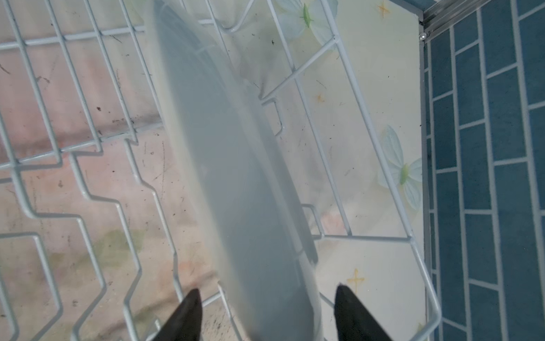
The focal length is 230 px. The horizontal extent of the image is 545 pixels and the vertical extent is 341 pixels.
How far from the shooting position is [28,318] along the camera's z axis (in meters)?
0.170

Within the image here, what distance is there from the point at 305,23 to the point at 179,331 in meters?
0.328

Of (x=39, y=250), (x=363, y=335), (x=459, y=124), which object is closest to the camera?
(x=363, y=335)

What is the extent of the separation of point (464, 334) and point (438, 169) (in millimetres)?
230

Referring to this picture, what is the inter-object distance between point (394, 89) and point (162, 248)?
36.0 cm

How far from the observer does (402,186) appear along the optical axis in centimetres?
33.4

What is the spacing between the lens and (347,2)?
0.335 m

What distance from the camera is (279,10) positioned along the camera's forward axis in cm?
28.8

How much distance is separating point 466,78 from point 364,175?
0.849 ft

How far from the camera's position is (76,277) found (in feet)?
0.601

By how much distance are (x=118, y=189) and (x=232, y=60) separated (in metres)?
0.167

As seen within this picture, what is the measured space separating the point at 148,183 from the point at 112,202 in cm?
3.1

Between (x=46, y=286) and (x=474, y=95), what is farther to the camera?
(x=474, y=95)

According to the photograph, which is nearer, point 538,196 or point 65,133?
point 65,133

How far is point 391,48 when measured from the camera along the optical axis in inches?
14.21

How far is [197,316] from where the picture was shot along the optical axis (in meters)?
0.092

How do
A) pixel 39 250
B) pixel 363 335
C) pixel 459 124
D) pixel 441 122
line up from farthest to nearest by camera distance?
pixel 441 122
pixel 459 124
pixel 39 250
pixel 363 335

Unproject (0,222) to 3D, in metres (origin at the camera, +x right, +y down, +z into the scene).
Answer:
(-0.202, 0.036, 0.170)

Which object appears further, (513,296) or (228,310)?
(513,296)

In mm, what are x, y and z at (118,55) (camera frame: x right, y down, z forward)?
(-143, -99, 212)

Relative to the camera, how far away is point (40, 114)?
18.5 cm

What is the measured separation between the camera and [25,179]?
17.8cm

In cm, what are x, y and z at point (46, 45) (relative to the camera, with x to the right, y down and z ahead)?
(-19.2, -9.9, 19.1)
